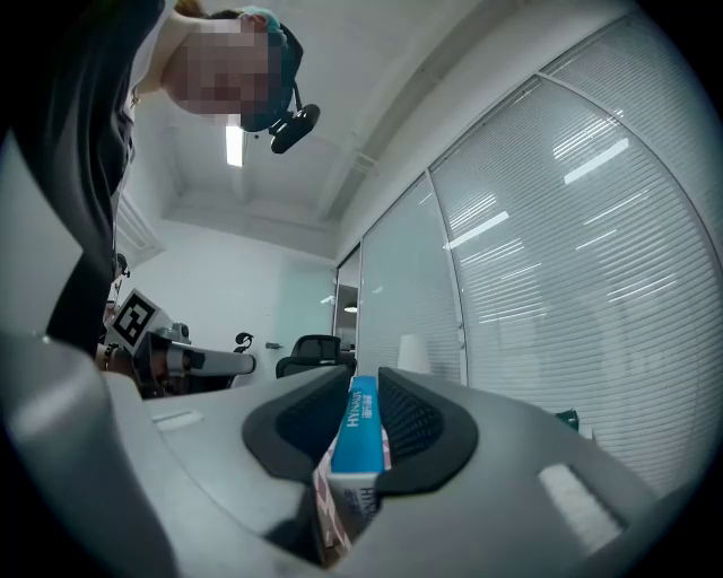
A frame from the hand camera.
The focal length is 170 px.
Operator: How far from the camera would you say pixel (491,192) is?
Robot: 0.692m.
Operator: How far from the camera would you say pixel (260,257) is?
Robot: 2.325m.
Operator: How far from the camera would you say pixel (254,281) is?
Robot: 2.186m.
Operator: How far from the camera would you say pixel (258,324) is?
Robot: 2.038m.
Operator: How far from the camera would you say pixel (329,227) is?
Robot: 3.074m.
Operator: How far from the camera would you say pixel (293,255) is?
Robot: 2.566m.
